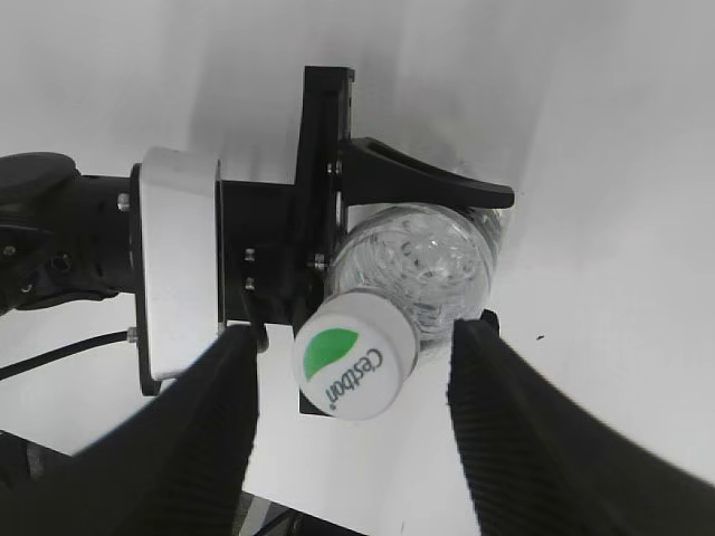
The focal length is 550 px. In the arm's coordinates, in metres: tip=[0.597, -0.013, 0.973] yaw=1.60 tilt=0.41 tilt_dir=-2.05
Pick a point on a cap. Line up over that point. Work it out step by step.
Cap: pixel (354, 354)
Going straight down, the gripper lands at: (379, 333)
Offset right in the image ≈ -0.006 m
Offset up in the image ≈ -0.006 m
Image right, in the arm's axes = (cos(yaw), sin(yaw)) = (cos(1.60), sin(1.60)) = (-0.029, 1.000)
Image up, in the arm's axes = (-sin(yaw), cos(yaw)) = (-1.000, -0.029)
Move = offset right × image right + offset up × image up = -0.006 × (-0.029, 1.000) + (-0.006) × (-1.000, -0.029) = (0.006, -0.006) m
New position = tip + move = (0.597, -0.013) + (0.006, -0.006) = (0.603, -0.019) m
Distance to move = √(0.006² + (-0.006)²) = 0.008 m
Lined up already (within 0.02 m)? 0.008 < 0.02, so yes
